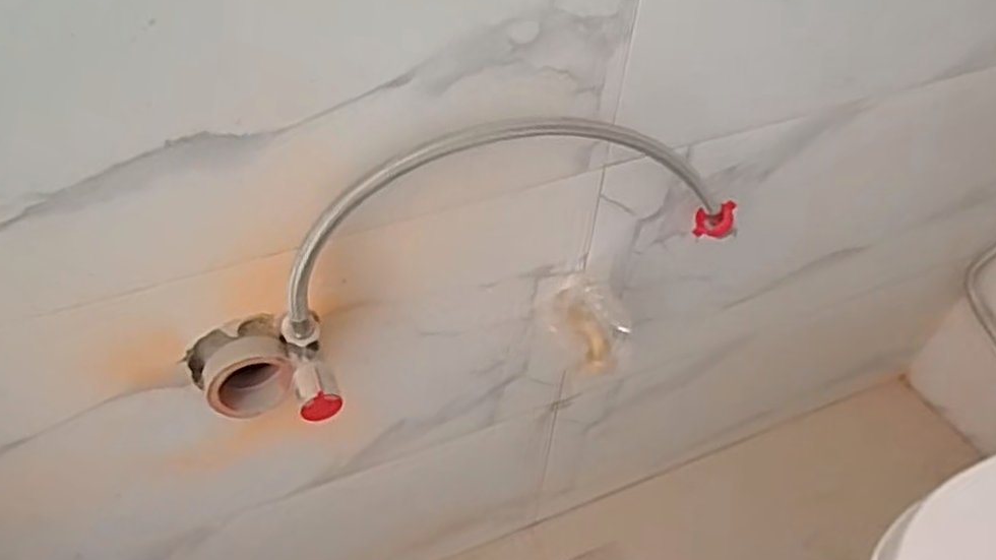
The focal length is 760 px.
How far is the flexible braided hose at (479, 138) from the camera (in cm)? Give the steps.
Edges: (282, 320), (733, 205)
Actual span ≈ 32.3 cm
Span in the image = √((733 − 282)² + (320 − 205)²) = 465 px
Distance from the camera = focal length × actual span / span in the image = 760 × 32.3 / 465 = 52.8 cm
